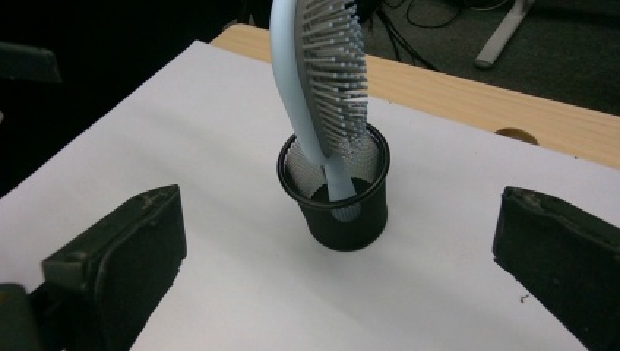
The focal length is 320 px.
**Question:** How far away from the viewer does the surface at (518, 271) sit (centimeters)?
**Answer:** It's about 8.0 cm away.

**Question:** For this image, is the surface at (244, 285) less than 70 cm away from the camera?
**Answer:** Yes.

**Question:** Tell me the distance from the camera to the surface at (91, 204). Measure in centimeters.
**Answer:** Roughly 41.2 cm from the viewpoint.

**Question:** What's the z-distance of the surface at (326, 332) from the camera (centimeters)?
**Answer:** 27.2 cm, roughly.

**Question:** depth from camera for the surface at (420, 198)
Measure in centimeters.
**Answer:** I'd say 32.4 cm.

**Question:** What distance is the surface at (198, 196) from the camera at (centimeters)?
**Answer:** Depth: 38.5 cm.

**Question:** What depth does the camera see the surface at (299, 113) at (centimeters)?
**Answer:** Depth: 17.0 cm.

